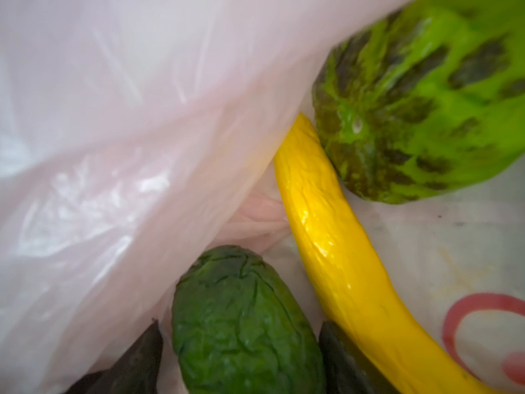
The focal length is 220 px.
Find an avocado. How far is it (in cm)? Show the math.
Position in the image: (246, 324)
Edges: (171, 319), (307, 319)
Size in the image = 307 − 171 = 136 px
Actual size ≈ 4.9 cm
Depth = focal length × actual size / size in the image = 220 × 4.9 / 136 = 7.9 cm
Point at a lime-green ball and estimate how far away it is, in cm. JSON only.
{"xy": [444, 102], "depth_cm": 5.3}
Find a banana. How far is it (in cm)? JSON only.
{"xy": [341, 245], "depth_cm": 8.5}
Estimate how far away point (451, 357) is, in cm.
10.0
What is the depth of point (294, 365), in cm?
7.0
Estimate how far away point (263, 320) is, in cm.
7.3
